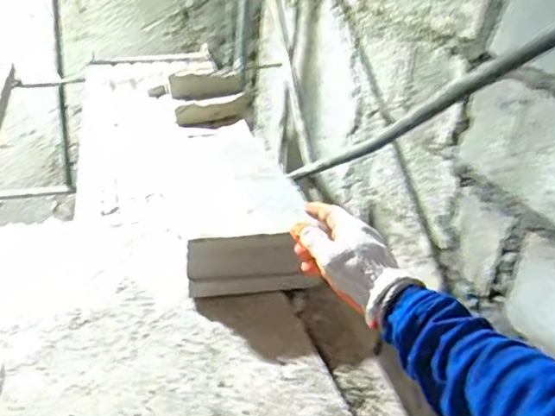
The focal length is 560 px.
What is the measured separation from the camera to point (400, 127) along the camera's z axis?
0.788m

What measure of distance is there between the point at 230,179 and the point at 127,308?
345 millimetres

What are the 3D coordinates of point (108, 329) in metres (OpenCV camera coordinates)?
(-0.223, 0.159, 0.723)

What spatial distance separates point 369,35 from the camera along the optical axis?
1.456 metres

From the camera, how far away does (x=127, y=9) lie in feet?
7.126

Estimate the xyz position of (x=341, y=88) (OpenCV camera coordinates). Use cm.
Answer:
(18.0, -34.0, 162.0)

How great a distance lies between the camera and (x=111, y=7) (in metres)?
2.157

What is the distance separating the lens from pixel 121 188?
3.836ft

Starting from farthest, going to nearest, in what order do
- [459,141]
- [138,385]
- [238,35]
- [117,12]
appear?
[117,12] > [238,35] > [459,141] > [138,385]

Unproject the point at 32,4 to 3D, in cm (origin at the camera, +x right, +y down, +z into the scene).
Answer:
(-75.7, -62.6, 170.3)

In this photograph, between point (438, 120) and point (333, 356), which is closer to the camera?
point (333, 356)

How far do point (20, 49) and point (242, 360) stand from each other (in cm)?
148.8

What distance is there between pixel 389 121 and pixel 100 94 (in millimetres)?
805

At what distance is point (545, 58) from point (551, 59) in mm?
10

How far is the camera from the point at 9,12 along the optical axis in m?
1.694

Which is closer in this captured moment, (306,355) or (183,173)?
(306,355)

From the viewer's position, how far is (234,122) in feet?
4.628

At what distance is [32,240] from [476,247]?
827 mm

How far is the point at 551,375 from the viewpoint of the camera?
423mm

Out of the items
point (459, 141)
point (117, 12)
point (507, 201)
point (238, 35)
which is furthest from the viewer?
point (117, 12)

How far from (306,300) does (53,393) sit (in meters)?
0.361

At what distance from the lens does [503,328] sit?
41.38 inches

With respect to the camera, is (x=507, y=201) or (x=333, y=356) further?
(x=507, y=201)
